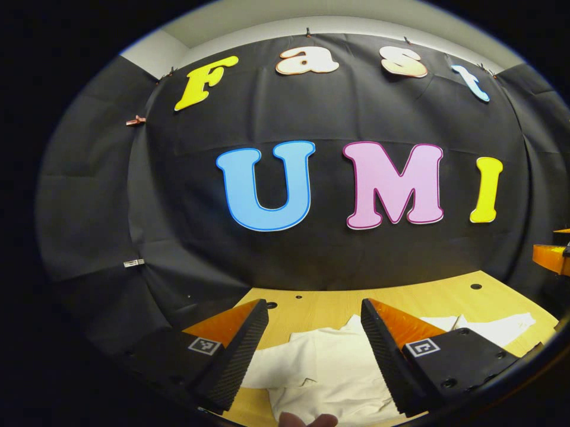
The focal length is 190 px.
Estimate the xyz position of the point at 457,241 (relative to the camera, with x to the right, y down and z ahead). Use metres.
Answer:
(0.656, 0.123, 0.502)

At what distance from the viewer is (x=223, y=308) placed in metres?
0.774

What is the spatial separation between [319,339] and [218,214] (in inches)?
22.92

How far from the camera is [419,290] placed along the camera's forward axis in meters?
0.546

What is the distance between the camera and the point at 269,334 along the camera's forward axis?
1.537 ft

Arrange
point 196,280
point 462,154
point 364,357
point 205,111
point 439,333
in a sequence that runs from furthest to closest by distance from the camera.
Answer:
point 196,280, point 205,111, point 462,154, point 364,357, point 439,333

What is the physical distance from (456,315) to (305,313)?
521 millimetres

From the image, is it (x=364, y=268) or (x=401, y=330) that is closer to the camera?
(x=401, y=330)

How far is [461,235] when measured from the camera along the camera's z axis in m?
0.492

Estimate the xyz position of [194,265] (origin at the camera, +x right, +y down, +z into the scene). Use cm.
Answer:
(-41.6, 25.6, 76.1)

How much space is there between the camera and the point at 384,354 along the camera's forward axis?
0.063m

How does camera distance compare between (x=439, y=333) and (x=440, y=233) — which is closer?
(x=439, y=333)

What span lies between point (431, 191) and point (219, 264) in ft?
2.894

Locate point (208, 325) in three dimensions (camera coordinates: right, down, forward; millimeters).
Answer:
(-53, 80, 95)

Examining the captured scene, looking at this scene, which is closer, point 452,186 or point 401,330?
point 401,330

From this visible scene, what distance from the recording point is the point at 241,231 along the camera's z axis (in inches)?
27.21

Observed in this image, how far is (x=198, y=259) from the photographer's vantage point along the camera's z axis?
76.9cm

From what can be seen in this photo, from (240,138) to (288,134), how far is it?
17.1 centimetres

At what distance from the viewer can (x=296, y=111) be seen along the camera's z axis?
557 mm

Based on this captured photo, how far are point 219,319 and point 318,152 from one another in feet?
1.876

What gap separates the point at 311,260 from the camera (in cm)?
66.8

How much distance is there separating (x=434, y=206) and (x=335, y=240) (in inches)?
15.03

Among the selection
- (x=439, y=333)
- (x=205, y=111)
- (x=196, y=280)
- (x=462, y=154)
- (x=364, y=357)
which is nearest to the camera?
(x=439, y=333)
